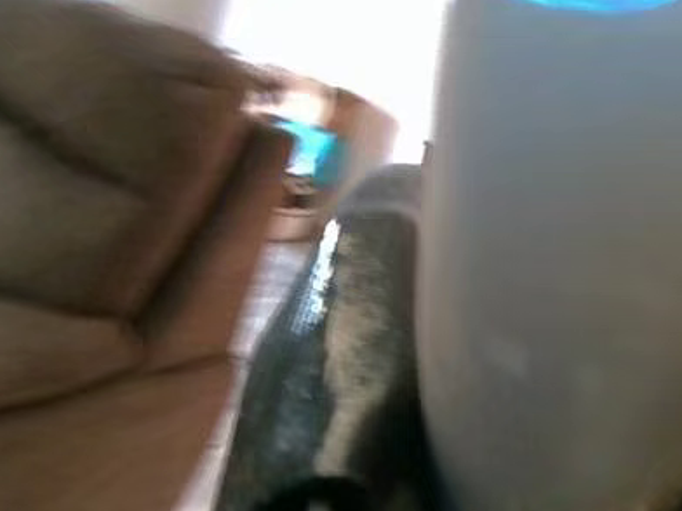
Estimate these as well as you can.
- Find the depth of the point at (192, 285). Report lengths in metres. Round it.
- Close to 0.92 metres.
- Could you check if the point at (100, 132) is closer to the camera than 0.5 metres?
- No.
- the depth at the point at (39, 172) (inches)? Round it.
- The depth is 34 inches.
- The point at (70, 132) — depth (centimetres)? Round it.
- Depth: 85 centimetres.
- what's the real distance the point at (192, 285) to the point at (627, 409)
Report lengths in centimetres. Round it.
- My estimate is 87 centimetres.
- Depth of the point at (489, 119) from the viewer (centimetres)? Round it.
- The point at (489, 119) sits about 6 centimetres away.
